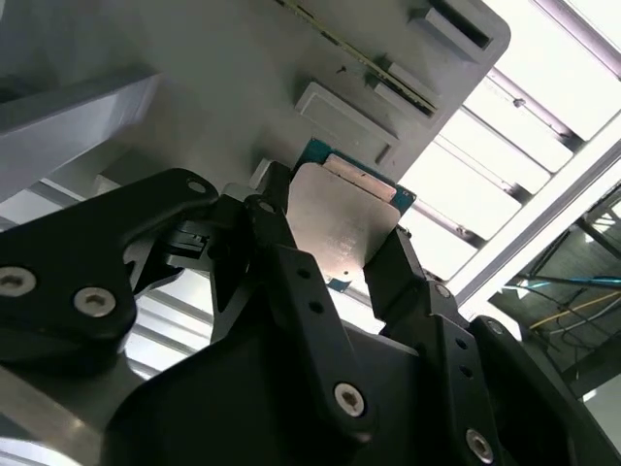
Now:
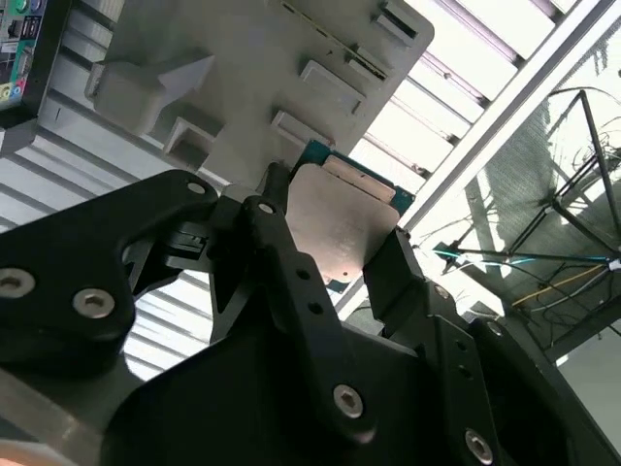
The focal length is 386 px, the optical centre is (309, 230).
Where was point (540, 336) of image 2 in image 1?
[561, 362]
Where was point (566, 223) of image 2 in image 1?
[590, 241]
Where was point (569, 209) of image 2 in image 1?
[594, 226]
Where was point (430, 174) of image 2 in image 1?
[484, 241]
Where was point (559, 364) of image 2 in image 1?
[586, 399]
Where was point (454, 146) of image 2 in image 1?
[522, 204]
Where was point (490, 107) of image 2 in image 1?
[582, 150]
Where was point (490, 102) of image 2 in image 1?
[583, 143]
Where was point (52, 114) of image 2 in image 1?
out of view
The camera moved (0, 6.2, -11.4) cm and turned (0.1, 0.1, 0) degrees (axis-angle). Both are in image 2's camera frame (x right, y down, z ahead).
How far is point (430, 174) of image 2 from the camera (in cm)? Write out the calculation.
Match in image 1: (484, 241)
Lens distortion: small
Corrected for the turn = (484, 241) rotated by (-0.1, -0.1, 0) degrees = (483, 242)
Disparity in y = 242 - 174 = 68 px
Pixels from centre = 242 - 230 = 12 px
Depth = (focal length * move down - pixels from centre * move ahead) / disparity = (386 * 6.2 - 12 * (-11.4)) / 68 = (2393.2 - (-136.8)) / 68 = 2530 / 68 = 37.2 cm
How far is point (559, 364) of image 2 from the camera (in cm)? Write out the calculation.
Match in image 1: (586, 399)
Lens distortion: small
Corrected for the turn = (586, 399) rotated by (-0.1, -0.1, 0) degrees = (585, 400)
Disparity in y = 400 - 364 = 36 px
Pixels from centre = 400 - 230 = 170 px
Depth = (focal length * move down - pixels from centre * move ahead) / disparity = (386 * 6.2 - 170 * (-11.4)) / 36 = (2393.2 - (-1938)) / 36 = 4331.2 / 36 = 120.3 cm
